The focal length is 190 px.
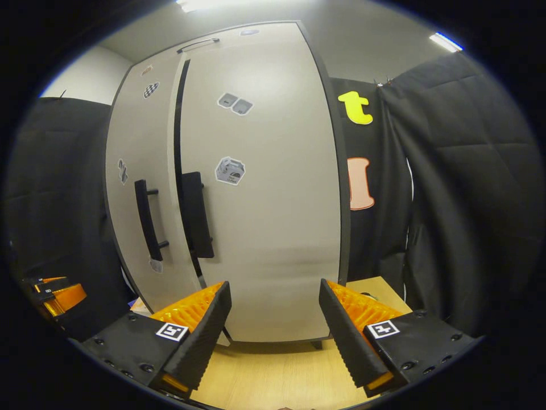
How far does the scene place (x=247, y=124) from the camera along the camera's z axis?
9.77 inches

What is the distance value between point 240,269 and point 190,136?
10.18 inches

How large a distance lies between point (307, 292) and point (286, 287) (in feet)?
0.14

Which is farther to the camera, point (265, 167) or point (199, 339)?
point (265, 167)

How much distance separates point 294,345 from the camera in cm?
39.7

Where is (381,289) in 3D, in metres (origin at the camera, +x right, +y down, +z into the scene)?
(0.502, 0.439, 0.647)

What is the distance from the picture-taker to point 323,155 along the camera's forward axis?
0.26 metres

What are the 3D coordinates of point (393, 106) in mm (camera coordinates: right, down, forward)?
(738, -694, 772)

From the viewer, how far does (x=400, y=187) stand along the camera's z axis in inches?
33.18

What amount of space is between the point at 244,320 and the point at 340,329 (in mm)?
314

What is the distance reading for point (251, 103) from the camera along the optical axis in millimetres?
243

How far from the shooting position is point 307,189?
26.3cm

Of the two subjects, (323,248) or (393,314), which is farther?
(323,248)

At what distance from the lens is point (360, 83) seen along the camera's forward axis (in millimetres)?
865

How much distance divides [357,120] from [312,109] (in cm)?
86.0

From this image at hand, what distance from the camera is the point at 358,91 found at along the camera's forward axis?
867 millimetres

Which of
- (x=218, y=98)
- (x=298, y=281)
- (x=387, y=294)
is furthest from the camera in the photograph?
(x=387, y=294)

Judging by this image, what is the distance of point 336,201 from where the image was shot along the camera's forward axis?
0.869 ft

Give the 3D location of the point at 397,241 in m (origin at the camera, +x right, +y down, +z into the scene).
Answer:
(0.716, 0.235, 0.852)

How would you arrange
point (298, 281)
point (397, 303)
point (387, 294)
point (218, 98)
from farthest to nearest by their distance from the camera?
point (387, 294) > point (397, 303) > point (298, 281) > point (218, 98)

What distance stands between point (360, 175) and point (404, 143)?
37.4 cm

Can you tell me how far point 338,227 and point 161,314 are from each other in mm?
261
